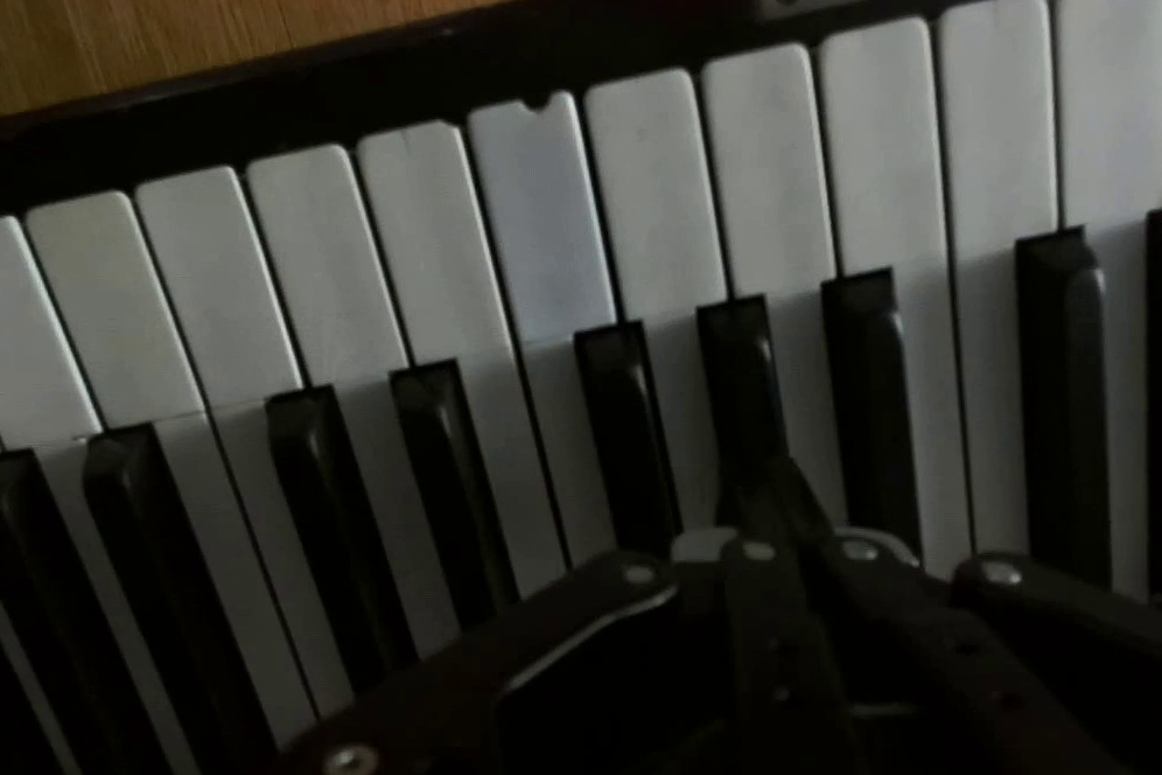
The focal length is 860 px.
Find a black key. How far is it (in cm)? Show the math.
Location: (610, 348)
Endpoints: (596, 448), (663, 436)
Size in the image = √((663 - 596)² + (448 - 436)²) = 68 px
True size ≈ 1.5 cm
Distance = focal length · true size / size in the image = 860 · 1.5 / 68 = 19.0 cm
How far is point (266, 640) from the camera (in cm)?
20.6
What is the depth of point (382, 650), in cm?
20.0
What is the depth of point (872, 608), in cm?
10.9
